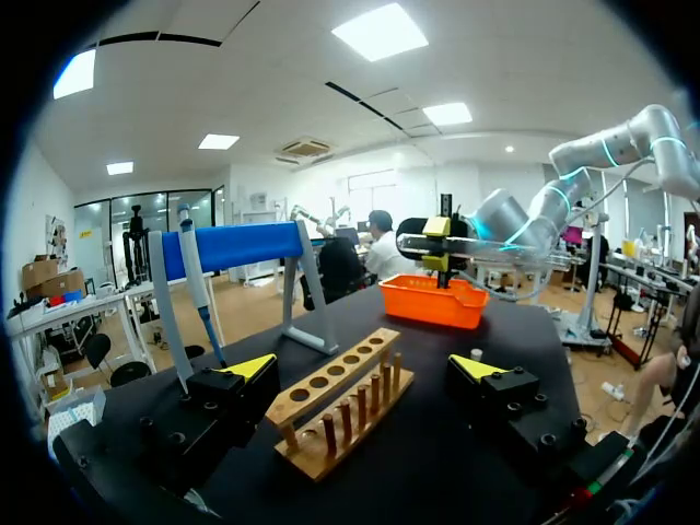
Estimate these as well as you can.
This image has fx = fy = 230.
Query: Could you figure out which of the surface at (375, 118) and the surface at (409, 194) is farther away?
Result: The surface at (409, 194).
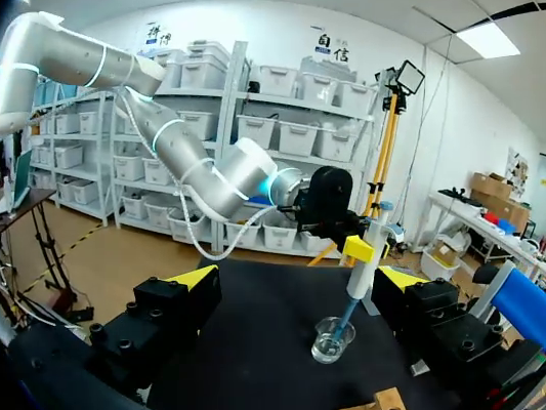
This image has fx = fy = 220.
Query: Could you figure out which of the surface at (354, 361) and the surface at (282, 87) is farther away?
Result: The surface at (282, 87).
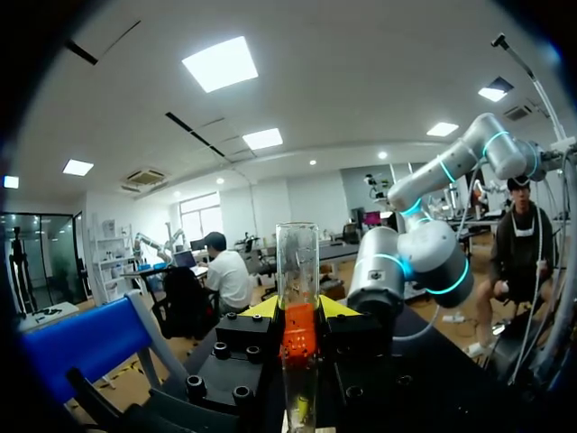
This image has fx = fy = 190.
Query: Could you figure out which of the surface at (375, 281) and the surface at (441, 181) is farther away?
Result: The surface at (441, 181).
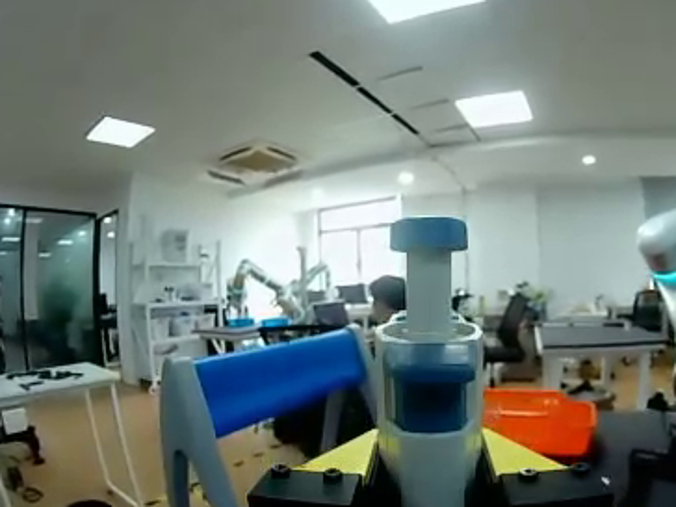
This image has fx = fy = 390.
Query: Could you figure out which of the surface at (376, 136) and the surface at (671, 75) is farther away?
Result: The surface at (376, 136).
